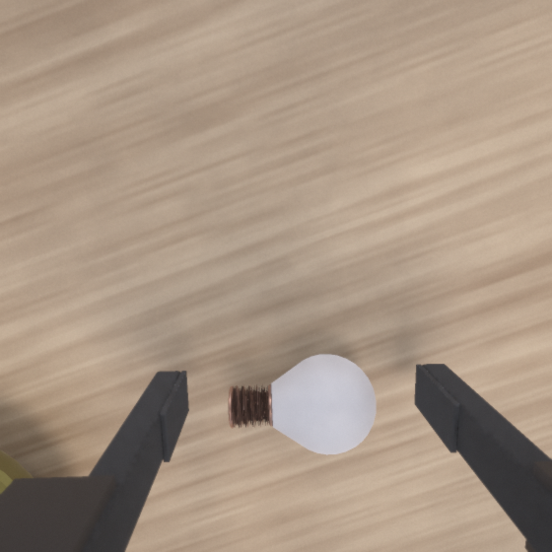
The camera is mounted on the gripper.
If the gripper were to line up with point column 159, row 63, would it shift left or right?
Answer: With respect to the fingers, point column 159, row 63 is located on the left.
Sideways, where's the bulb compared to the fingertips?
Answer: The arm's lateral step to align the jaws with the bulb is 0.002 meters to the right.
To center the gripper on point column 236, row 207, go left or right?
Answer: Aligning the TCP with point column 236, row 207 requires a shift to the left.
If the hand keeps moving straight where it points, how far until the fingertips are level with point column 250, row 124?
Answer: Along the gripper's pointing direction, point column 250, row 124 lies ahead of the fingertips by 0.022 meters.
